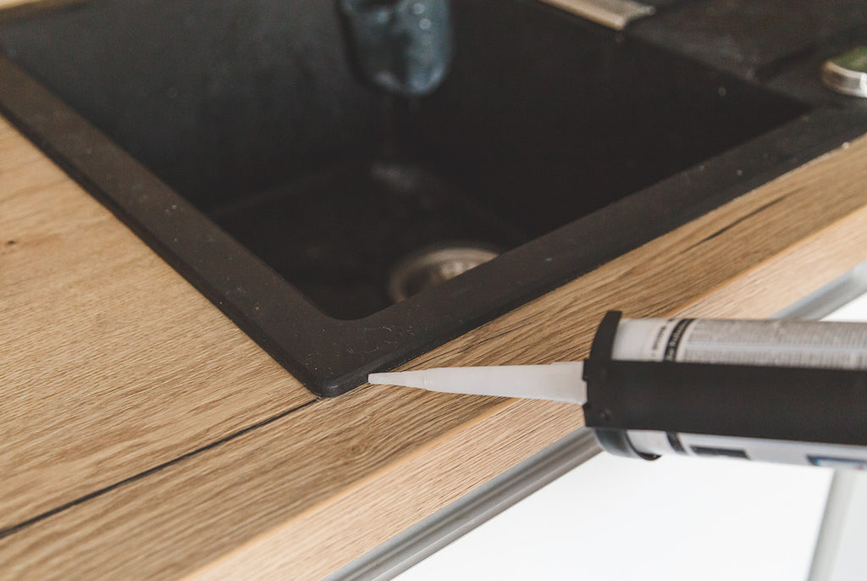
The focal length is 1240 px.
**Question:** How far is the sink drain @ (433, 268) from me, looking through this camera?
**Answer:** 90.8 cm.

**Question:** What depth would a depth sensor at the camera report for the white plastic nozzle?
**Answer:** 54.9 cm.

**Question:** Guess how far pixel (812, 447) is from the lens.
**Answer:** 48.9 cm.

